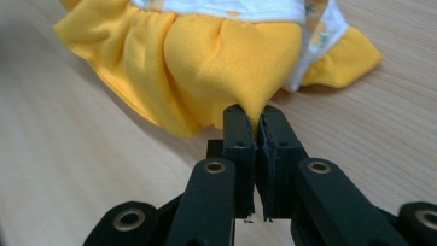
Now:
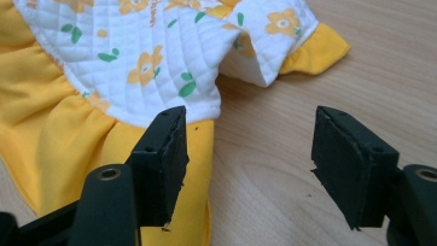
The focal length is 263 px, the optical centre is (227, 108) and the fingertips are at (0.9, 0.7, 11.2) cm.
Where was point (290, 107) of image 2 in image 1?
[309, 125]
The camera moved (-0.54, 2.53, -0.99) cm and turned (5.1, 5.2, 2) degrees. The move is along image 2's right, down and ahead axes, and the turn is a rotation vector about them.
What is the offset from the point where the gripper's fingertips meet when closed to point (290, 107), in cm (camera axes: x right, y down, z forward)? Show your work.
Same point in image 1: (309, 125)
Lens distortion: small
Without the rotation = (309, 125) rotated by (-5.1, -5.2, -2) degrees = (285, 146)
Shift in y = 146 − 107 = 39 px
Pixels from centre = 146 − 108 = 38 px
Depth = (focal length × move down − pixels from centre × move ahead) ÷ shift = (263 × 2.53 − 38 × (-0.99)) ÷ 39 = (665.39 − (-37.62)) ÷ 39 = 703.01 ÷ 39 = 18.0 cm
Right of the camera = (x − centre x) × depth ÷ focal length = (290 − 227) × 18.0 ÷ 263 = 4.3 cm
Down from the camera = (y − centre y) × depth ÷ focal length = (107 − 108) × 18.0 ÷ 263 = -0.1 cm
From the fingertips = (right, down, depth) − fingertips = (4.3, -0.1, 18.0) − (0.9, 0.7, 11.2) = (3.4, -0.8, 6.8) cm
Is that point where the fingertips would close? no
